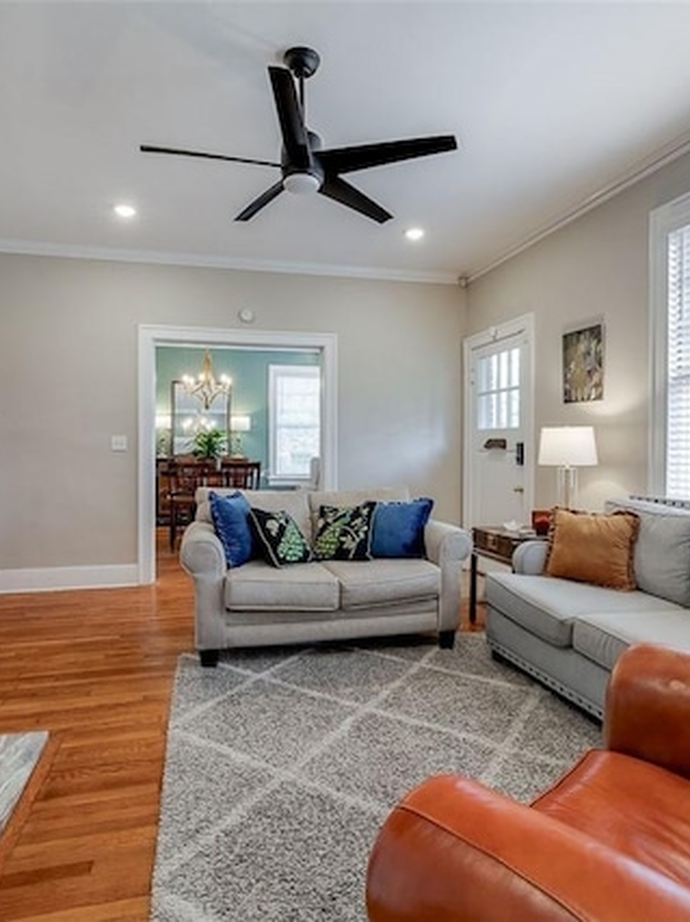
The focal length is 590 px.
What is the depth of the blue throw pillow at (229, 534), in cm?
318.9
